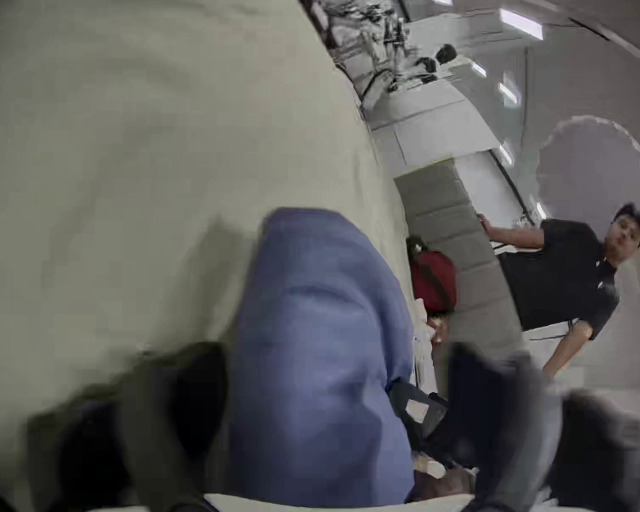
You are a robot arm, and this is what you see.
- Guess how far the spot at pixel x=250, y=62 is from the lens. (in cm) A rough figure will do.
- Around 17 cm.
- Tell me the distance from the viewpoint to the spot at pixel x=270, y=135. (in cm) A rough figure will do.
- Approximately 18 cm.
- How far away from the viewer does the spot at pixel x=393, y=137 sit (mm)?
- 2845 mm.
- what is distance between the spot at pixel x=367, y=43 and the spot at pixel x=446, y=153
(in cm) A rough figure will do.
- That's roughly 218 cm.
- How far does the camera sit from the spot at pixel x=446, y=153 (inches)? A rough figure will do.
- Maybe 94 in.
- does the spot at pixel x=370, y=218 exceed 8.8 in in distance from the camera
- Yes.
